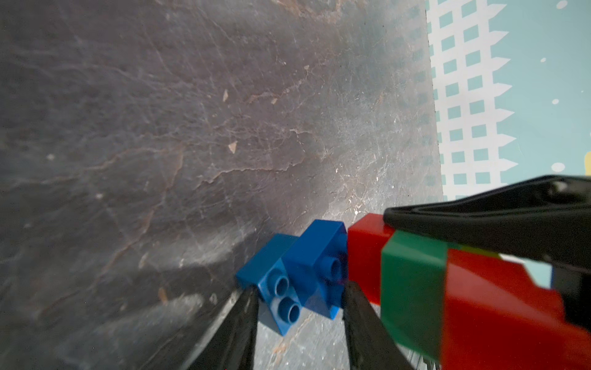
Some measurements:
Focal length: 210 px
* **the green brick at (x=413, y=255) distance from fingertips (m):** 0.053
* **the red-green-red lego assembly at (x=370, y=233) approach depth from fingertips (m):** 0.011
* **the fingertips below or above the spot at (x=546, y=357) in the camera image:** above
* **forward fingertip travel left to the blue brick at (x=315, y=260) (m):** 0.007
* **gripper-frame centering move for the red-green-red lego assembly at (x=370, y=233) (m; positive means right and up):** (0.033, 0.025)
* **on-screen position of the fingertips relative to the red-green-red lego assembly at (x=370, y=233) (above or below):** below
